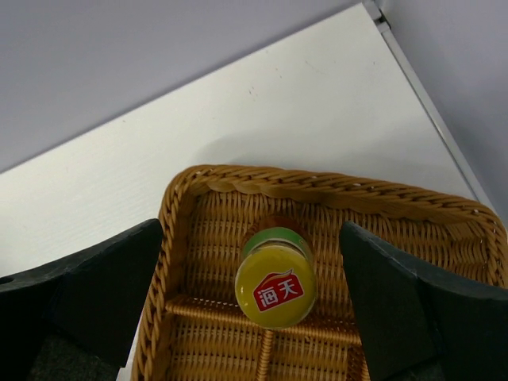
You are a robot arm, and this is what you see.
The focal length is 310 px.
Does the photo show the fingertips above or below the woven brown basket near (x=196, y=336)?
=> In the photo, the fingertips are above the woven brown basket near (x=196, y=336).
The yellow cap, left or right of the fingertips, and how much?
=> Roughly 1.3 cm to the right for the yellow cap.
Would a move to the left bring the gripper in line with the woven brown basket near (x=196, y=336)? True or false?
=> True.
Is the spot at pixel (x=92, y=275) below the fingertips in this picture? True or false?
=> True.
